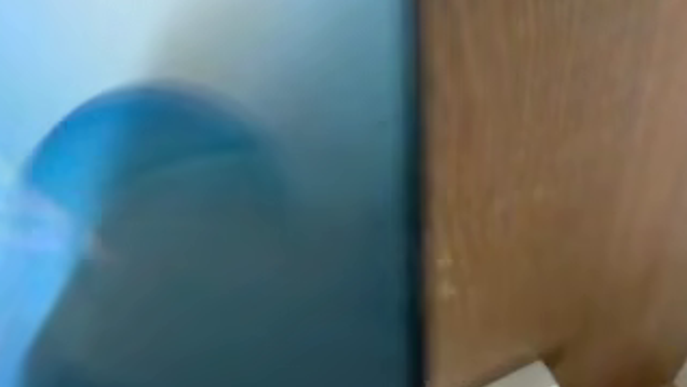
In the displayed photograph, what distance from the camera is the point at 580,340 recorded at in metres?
0.596

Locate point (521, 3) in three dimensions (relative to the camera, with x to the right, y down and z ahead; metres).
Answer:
(0.057, -0.062, 0.244)

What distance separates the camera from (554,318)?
1.713ft

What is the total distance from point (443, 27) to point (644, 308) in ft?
1.470

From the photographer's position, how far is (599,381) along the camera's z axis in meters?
0.747

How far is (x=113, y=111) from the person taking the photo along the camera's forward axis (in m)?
0.120

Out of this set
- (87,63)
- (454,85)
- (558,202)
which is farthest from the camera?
(558,202)

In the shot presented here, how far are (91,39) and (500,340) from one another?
443 mm

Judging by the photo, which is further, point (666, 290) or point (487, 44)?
point (666, 290)

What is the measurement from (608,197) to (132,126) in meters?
0.328

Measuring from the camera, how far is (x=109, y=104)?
0.391 ft

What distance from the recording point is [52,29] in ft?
0.372

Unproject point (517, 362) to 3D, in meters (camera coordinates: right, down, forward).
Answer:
(0.134, 0.133, 0.568)

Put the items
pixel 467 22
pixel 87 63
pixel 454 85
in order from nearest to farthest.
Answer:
pixel 87 63
pixel 467 22
pixel 454 85

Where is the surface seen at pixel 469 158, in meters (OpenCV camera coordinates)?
(0.051, -0.014, 0.303)

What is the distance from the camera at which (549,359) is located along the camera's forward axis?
60.7 centimetres

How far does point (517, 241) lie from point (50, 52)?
1.023 ft

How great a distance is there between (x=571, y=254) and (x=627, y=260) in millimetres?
76

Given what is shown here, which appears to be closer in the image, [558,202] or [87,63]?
[87,63]

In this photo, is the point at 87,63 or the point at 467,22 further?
the point at 467,22

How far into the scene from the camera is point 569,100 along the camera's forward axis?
30.3cm

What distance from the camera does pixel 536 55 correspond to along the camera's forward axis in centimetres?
26.8

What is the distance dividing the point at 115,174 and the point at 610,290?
1.541 ft
